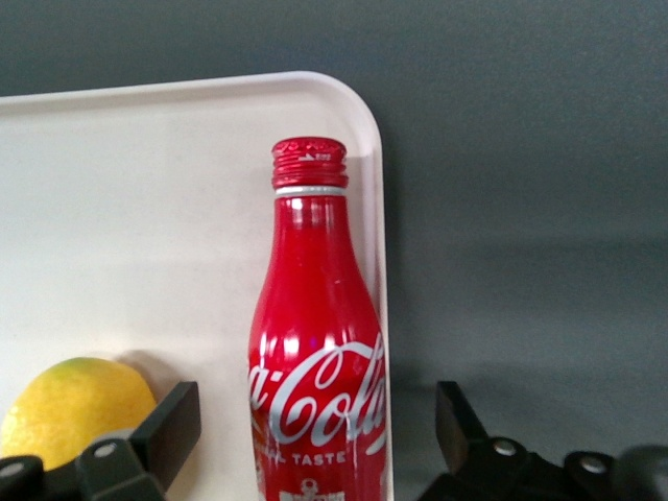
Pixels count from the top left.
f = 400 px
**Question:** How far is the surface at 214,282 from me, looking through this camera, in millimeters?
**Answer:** Roughly 188 mm

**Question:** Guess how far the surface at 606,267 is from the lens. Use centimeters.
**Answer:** Roughly 17.2 cm

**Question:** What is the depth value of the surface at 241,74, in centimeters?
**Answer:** Roughly 18.4 cm

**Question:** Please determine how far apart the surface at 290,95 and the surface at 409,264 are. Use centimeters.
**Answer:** Roughly 9.3 cm

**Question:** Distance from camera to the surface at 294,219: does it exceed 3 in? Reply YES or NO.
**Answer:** YES

